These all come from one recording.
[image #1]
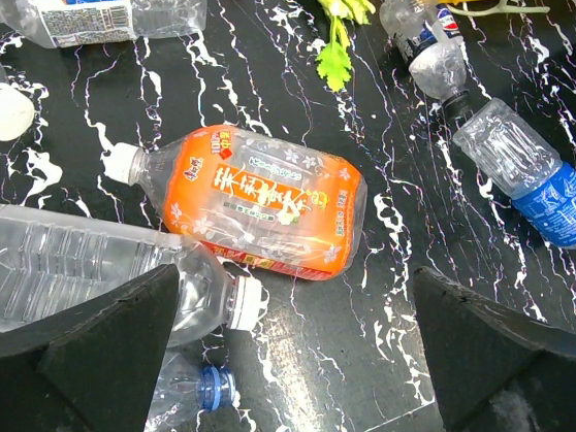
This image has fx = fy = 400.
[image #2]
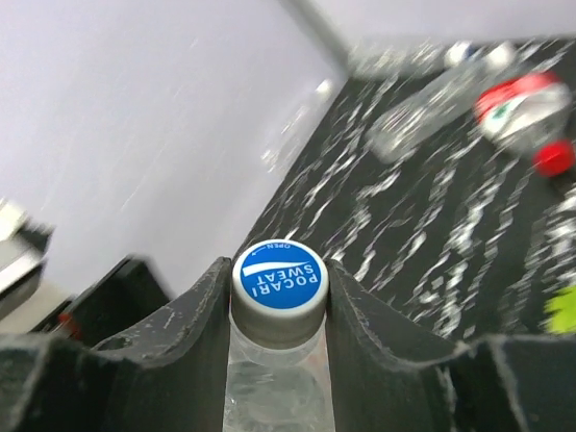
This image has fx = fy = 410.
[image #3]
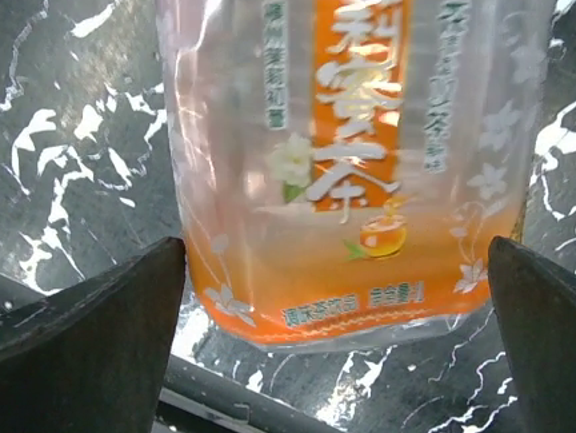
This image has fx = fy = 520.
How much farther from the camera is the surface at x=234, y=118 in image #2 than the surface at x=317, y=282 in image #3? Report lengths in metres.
0.628 m
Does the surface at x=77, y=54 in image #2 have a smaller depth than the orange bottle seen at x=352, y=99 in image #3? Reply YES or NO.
NO
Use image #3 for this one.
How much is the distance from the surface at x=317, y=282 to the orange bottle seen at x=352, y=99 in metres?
0.049 m
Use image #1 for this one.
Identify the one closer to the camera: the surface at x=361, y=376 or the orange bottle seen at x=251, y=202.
The orange bottle seen at x=251, y=202
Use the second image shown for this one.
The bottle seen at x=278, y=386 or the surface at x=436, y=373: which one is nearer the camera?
The surface at x=436, y=373
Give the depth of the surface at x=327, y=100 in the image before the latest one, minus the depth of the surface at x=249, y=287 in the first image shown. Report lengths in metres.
0.532 m
